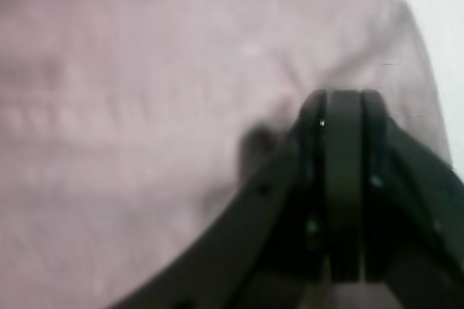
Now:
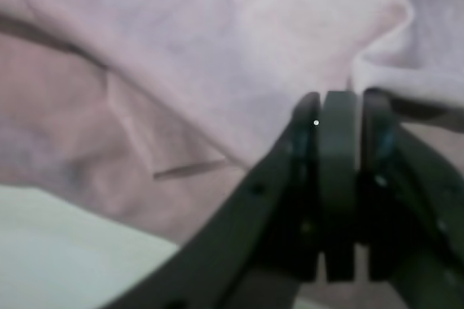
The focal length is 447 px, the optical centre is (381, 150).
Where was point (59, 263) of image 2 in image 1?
out of view
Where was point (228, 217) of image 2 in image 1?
on the gripper
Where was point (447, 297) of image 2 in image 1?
on the gripper
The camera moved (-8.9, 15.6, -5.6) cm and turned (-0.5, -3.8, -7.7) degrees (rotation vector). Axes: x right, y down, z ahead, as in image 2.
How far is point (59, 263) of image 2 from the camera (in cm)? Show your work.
In image 1: out of view, so can't triangulate
Depth ≈ 20.6 cm
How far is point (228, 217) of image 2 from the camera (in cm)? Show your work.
In image 1: it moves with the camera, so can't triangulate
Depth ≈ 7.6 cm
